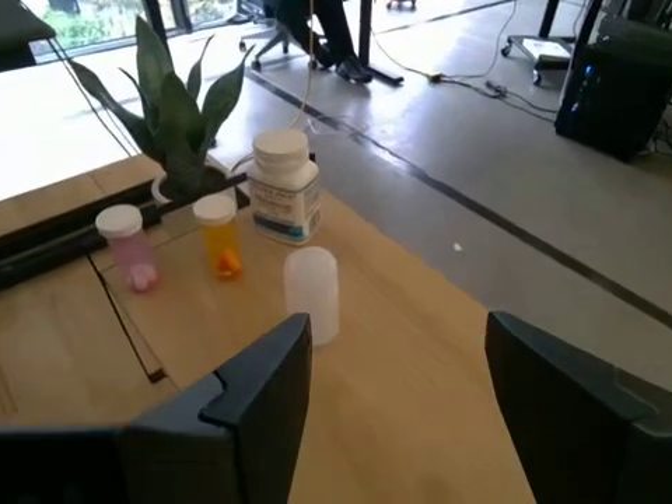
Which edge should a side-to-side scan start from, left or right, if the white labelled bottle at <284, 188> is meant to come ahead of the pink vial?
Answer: right
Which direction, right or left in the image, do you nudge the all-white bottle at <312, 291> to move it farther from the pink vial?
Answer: right
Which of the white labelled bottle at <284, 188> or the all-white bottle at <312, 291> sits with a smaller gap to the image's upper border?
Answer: the white labelled bottle
